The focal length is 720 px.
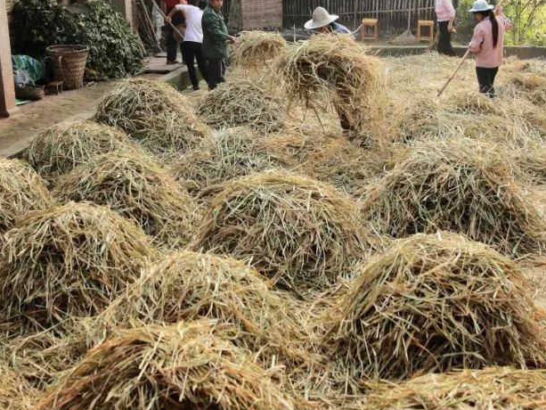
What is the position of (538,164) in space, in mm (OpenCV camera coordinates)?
(2432, -369, 6437)

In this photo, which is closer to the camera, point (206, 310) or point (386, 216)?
point (206, 310)

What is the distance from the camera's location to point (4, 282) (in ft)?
13.6

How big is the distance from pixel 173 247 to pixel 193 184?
140 cm

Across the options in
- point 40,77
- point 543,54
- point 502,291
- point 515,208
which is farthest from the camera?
point 543,54

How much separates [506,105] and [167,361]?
6.38 metres

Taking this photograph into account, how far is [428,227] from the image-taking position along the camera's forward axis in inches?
188

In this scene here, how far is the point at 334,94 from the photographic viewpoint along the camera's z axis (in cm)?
655

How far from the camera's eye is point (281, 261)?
432 cm

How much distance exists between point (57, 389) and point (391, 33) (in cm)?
1403

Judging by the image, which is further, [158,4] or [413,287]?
[158,4]

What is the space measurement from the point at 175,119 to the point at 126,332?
4.87m

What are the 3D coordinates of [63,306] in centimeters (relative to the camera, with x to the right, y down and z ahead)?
(-111, 54, 403)

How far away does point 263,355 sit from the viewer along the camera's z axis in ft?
11.1

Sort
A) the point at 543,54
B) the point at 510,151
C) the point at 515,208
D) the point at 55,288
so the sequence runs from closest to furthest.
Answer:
the point at 55,288
the point at 515,208
the point at 510,151
the point at 543,54

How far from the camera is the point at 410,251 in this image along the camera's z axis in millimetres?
3458

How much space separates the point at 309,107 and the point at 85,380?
4457 millimetres

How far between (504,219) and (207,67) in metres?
6.21

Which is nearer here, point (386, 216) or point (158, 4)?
point (386, 216)

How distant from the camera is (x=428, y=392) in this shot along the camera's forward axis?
224 centimetres

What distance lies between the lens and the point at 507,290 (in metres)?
3.31

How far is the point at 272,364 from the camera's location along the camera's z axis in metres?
3.31

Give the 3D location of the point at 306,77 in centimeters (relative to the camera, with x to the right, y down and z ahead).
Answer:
(30, -114, 646)
